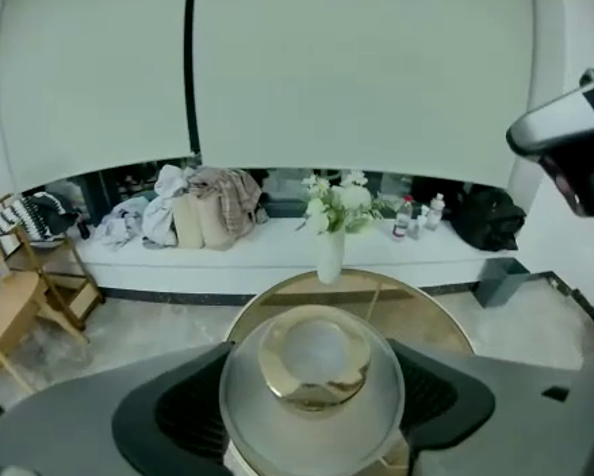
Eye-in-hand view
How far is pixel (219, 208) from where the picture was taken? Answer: 79.4 centimeters
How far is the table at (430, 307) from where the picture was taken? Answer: 51.8 centimeters
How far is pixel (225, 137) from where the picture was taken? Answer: 84.7 centimeters
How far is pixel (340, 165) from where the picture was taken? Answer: 91.0 centimeters
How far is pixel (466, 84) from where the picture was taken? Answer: 66.6 centimeters
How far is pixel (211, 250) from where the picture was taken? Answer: 89.8 centimeters
